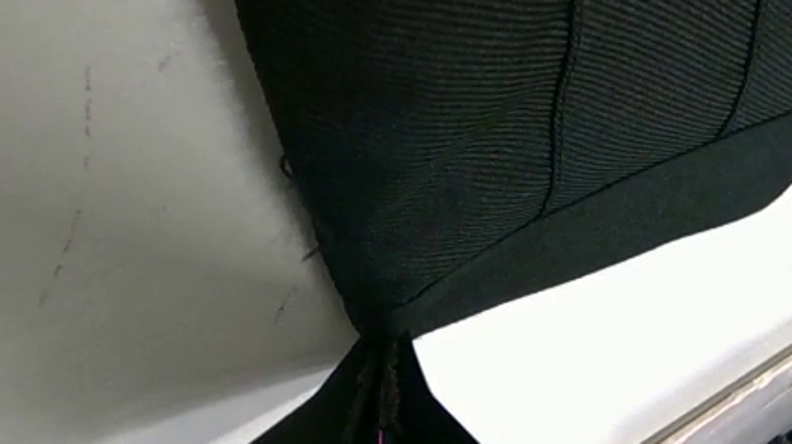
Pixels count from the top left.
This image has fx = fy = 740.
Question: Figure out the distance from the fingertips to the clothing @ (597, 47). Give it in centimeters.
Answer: Measured at the fingertips, my distance to the clothing @ (597, 47) is 7.5 centimeters.

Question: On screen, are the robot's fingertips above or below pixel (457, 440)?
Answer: The robot's fingertips appear above pixel (457, 440) in the photo.

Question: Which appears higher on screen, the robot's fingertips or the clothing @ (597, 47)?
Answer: The clothing @ (597, 47) is higher in the camera image.

